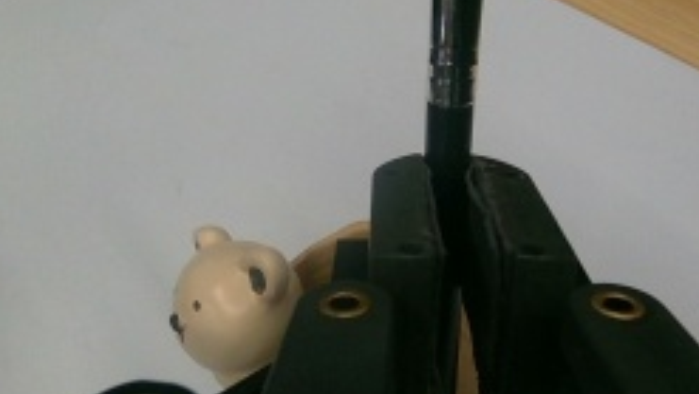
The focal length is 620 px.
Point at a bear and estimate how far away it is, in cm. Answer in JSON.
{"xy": [236, 293], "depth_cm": 11.5}
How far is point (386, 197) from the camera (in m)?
0.10
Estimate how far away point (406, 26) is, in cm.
32.3
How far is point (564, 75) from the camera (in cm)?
28.9
